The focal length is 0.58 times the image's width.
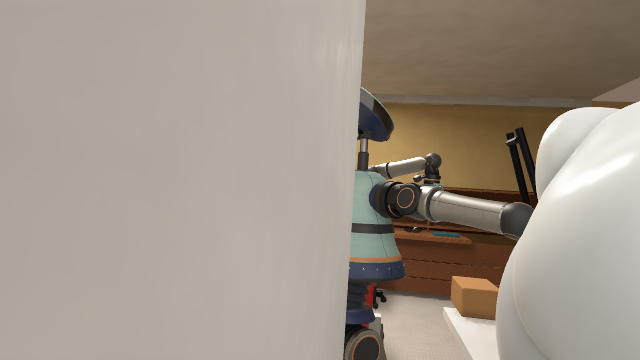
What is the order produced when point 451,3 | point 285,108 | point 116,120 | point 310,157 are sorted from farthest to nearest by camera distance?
point 451,3
point 310,157
point 285,108
point 116,120

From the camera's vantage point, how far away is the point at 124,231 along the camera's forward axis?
0.064 meters

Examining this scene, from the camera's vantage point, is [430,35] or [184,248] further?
[430,35]

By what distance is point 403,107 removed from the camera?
609.8cm

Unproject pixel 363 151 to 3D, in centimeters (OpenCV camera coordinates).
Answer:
(14.9, -9.8, 129.2)

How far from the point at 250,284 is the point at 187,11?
8.8cm

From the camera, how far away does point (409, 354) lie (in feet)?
9.581

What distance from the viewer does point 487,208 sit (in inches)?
35.90

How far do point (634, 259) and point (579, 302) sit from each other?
0.088 m

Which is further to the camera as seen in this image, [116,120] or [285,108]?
[285,108]

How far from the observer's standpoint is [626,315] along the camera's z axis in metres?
0.387

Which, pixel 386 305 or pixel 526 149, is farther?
pixel 386 305

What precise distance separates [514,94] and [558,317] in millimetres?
5925

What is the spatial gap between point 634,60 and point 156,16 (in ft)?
17.712

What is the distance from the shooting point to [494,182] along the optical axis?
5.832 m

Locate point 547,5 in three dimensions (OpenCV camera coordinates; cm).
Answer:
(185.3, -142.2, 306.6)

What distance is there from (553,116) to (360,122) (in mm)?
5685

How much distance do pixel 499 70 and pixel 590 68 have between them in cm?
96.8

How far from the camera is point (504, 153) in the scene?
5.827 meters

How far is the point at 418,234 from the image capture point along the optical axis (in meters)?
4.739

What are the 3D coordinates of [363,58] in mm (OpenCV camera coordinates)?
(524, -1464, 4535)

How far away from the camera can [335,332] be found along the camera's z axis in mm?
451

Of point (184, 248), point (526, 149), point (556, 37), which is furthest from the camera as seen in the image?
point (556, 37)
